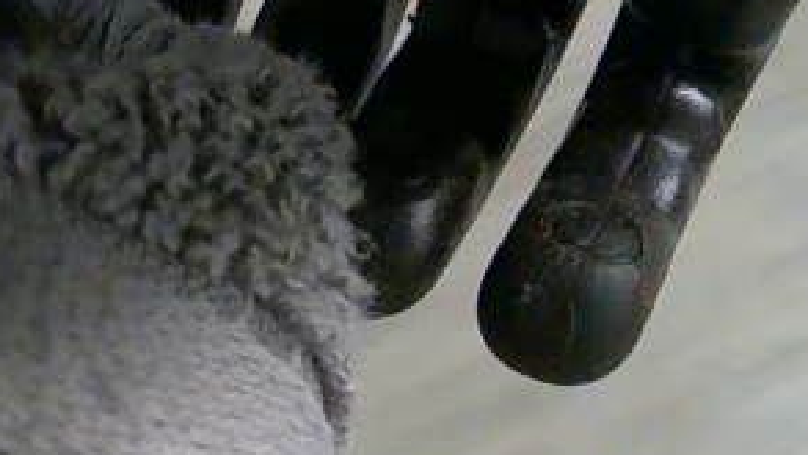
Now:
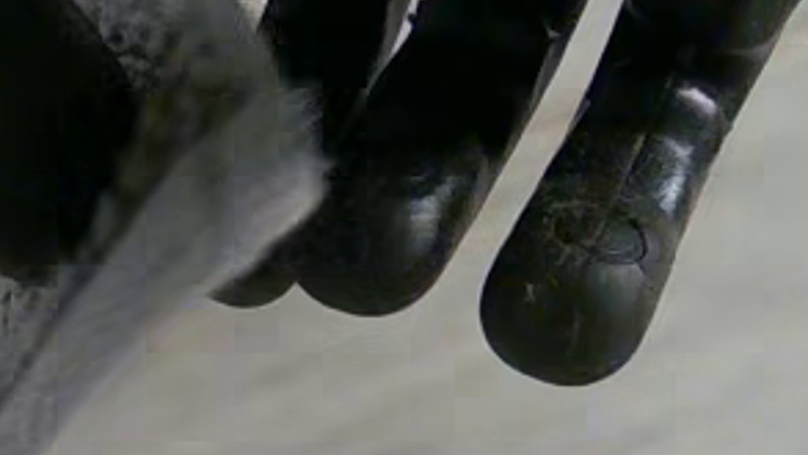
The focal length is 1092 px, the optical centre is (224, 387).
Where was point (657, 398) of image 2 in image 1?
[794, 315]
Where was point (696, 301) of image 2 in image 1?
out of view
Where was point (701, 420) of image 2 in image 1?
out of view
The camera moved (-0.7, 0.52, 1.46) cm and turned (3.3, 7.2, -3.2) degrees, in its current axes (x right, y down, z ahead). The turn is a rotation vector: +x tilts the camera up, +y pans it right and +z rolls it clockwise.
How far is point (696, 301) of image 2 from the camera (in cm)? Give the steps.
Match in image 1: out of view, so can't triangulate
Estimated depth: about 57.8 cm
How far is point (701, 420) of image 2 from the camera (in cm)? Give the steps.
Match in image 1: out of view, so can't triangulate
Estimated depth: about 55.6 cm
